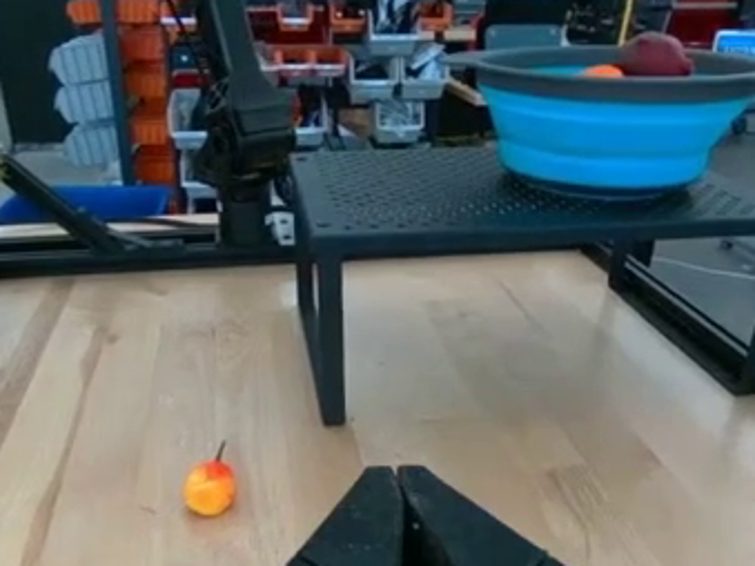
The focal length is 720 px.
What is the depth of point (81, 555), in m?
0.39
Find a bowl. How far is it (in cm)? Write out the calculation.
Pixel: (602, 134)
Edges: (629, 192), (635, 76)
Span in pixels = √((635 - 629)² + (192 - 76)²) = 116 px
Real span ≈ 7.6 cm
Depth = focal length × real span / span in pixels = 720 × 7.6 / 116 = 47.2 cm
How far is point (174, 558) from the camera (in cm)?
38.3
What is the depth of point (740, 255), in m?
3.17
